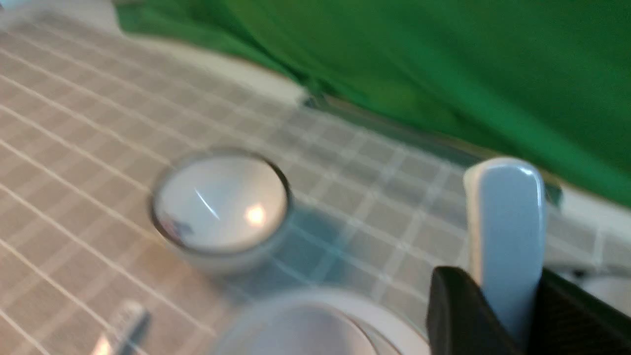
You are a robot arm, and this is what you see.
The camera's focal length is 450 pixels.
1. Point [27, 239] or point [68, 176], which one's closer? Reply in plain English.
Between point [68, 176] and point [27, 239], the one closer to the camera is point [27, 239].
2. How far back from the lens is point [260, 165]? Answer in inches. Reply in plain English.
From the viewpoint of this photo, point [260, 165] is 15.1 in away.
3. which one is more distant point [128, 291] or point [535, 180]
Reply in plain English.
Given point [128, 291] and point [535, 180], the farther one from the lens is point [128, 291].
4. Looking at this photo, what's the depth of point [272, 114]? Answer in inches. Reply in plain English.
The range from the camera to point [272, 114] is 20.7 in.
